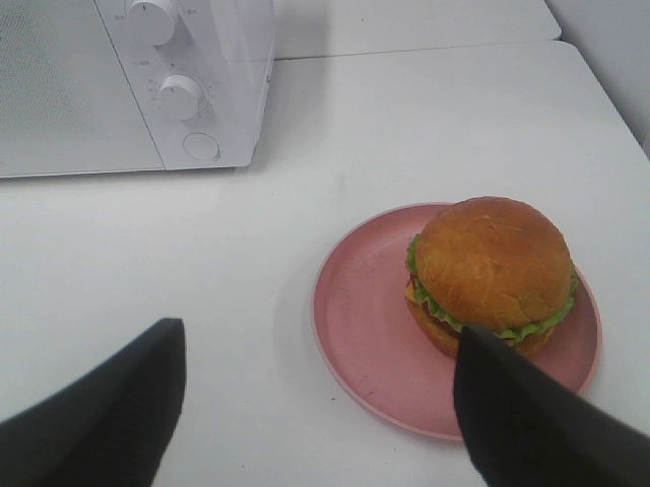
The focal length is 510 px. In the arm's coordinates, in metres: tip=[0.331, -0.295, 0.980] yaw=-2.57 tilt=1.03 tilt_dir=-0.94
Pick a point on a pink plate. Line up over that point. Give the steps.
Pink plate: pixel (367, 334)
Where the gripper would land: below the image
Gap right in the image ~ 0.015 m
Gap up in the image ~ 0.128 m
Image right, in the arm's axes = (cos(yaw), sin(yaw)) = (cos(-2.57), sin(-2.57)) = (-0.841, -0.541)
Image up, in the arm's axes = (-sin(yaw), cos(yaw)) = (0.541, -0.841)
Move = gap right * image right + gap up * image up = 0.015 * (-0.841, -0.541) + 0.128 * (0.541, -0.841) = (0.057, -0.116) m
New position = tip + move = (0.331, -0.295) + (0.057, -0.116) = (0.388, -0.411) m
Distance to move = sqrt(0.057**2 + (-0.116)**2) = 0.129 m
Lined up before moving (within 0.02 m)? 0.129 >= 0.02, so no
